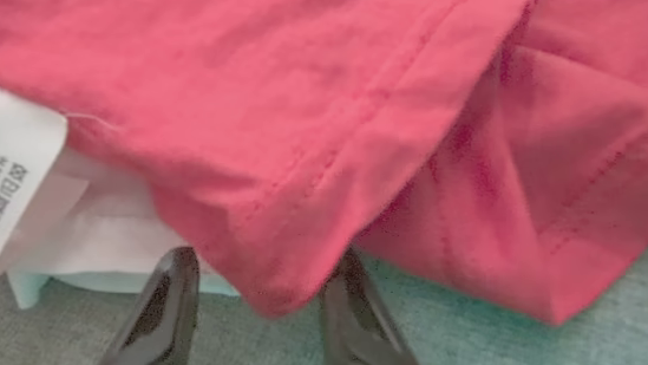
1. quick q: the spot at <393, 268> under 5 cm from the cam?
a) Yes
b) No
b) No
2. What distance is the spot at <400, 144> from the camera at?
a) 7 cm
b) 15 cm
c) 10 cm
c) 10 cm
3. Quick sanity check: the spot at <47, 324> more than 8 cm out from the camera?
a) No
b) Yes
b) Yes
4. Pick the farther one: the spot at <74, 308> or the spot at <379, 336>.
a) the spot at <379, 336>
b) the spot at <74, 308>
b) the spot at <74, 308>
